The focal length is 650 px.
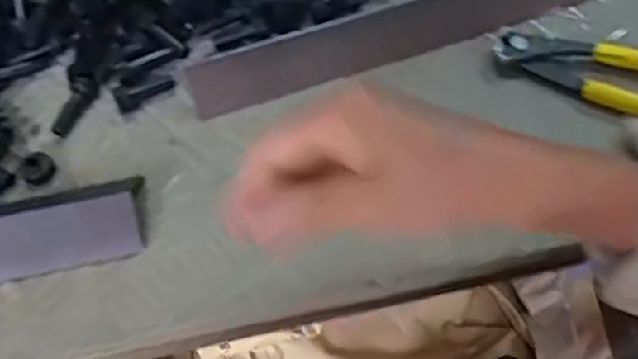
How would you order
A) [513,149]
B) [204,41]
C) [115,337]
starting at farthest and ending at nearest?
[204,41] → [115,337] → [513,149]

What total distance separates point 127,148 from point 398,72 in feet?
0.59

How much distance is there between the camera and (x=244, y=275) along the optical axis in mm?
355

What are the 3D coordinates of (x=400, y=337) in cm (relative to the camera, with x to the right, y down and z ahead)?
(13.2, 25.5, 104.4)

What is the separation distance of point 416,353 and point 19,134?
0.77 m

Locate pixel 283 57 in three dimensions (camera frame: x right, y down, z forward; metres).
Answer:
(-0.023, -0.079, 0.422)

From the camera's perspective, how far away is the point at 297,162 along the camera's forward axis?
0.844ft

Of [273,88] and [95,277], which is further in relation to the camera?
[273,88]

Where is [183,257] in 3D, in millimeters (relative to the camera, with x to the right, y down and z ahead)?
(-74, 43, 364)

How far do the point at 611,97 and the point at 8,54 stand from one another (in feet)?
1.28

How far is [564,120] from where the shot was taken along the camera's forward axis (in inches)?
15.56

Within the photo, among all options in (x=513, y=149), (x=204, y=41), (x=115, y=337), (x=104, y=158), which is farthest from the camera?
(x=204, y=41)

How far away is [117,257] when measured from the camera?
14.47 inches

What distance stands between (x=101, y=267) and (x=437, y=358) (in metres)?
0.77

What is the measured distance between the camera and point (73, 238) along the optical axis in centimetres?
36.6

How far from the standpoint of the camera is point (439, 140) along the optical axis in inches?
9.86

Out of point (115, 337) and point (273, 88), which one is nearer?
point (115, 337)

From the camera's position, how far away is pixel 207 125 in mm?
411

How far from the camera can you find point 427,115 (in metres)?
0.26

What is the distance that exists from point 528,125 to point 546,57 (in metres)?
0.05

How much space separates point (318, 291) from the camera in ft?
1.14

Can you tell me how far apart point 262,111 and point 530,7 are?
199mm

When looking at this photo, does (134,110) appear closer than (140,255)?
No
